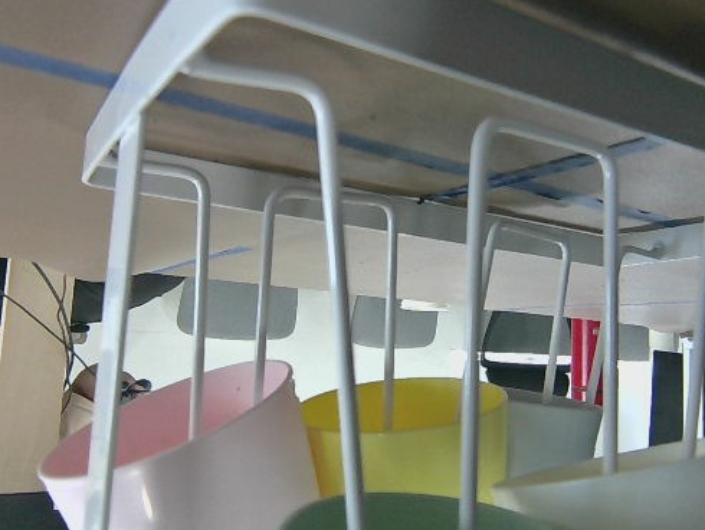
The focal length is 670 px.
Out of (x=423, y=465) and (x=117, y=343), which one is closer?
(x=117, y=343)

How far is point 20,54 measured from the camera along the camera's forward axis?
0.144 m

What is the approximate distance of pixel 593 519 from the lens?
6.26 inches

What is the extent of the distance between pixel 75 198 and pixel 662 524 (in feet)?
0.800

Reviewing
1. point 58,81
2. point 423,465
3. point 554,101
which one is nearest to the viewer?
point 554,101

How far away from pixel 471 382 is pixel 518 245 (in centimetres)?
15.2

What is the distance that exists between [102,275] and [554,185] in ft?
1.374

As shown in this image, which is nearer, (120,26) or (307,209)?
(120,26)

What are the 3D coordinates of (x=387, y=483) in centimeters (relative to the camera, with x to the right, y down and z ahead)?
(1.1, 6.6, 20.3)

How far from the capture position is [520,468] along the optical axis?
250 mm

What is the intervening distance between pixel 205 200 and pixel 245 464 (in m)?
0.074

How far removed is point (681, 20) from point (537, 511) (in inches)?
4.58

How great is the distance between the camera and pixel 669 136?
130mm

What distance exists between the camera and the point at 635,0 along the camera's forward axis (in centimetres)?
10.9

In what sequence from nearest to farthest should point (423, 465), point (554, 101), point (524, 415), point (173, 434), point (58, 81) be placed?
point (554, 101) < point (58, 81) < point (423, 465) < point (173, 434) < point (524, 415)

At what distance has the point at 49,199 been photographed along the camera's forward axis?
0.946ft

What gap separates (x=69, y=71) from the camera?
0.151 metres

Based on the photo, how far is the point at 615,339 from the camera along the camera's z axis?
0.519ft

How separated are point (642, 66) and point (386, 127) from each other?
0.225 feet

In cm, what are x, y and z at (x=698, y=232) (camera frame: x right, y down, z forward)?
(14.1, -1.3, 27.0)

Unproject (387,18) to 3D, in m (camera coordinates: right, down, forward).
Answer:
(0.005, -0.036, 0.098)

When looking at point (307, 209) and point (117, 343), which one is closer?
point (117, 343)

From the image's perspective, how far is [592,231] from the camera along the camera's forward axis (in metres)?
0.294
